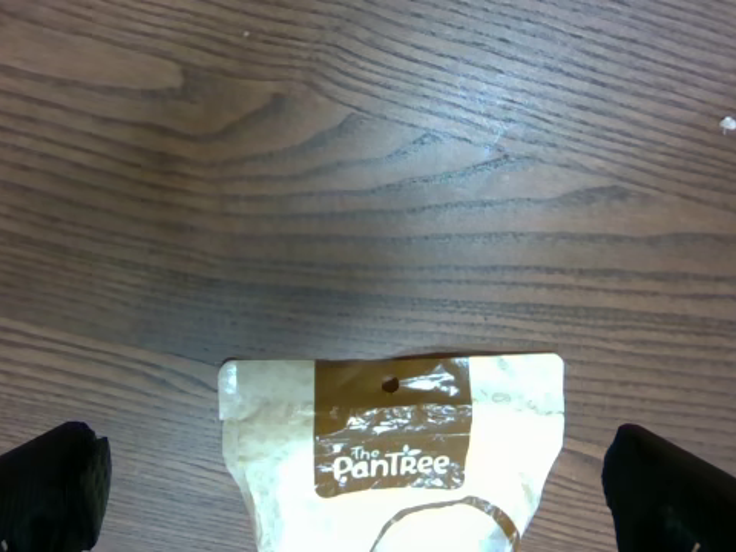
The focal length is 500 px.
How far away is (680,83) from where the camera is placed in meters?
0.201

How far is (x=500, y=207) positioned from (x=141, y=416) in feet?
0.614

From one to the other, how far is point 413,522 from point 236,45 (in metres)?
0.223

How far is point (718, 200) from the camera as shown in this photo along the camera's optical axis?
21.5 centimetres

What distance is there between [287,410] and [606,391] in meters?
0.149

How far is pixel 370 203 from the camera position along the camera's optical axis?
0.206 meters

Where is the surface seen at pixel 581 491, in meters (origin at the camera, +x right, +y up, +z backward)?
(0.107, -0.109, -0.255)

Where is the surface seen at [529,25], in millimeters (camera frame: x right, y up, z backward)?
(61, 95, -191)

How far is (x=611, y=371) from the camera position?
0.236 meters

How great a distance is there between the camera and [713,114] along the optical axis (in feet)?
0.672

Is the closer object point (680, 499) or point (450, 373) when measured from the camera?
point (680, 499)

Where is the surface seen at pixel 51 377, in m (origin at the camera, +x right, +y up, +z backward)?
(-0.145, -0.047, -0.218)

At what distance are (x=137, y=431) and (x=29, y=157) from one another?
13.0 cm

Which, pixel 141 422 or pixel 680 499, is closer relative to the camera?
pixel 680 499

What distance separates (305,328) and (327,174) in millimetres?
68

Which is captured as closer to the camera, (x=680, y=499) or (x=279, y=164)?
(x=680, y=499)

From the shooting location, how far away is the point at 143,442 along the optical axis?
23.1cm

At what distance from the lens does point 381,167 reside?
0.202 meters

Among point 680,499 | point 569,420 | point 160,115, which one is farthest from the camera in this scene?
point 569,420

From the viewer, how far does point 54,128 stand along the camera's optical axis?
18.9 centimetres

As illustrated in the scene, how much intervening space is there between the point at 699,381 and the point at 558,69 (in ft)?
0.521

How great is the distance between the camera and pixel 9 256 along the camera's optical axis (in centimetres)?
20.2

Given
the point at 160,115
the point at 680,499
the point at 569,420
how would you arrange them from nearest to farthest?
1. the point at 680,499
2. the point at 160,115
3. the point at 569,420
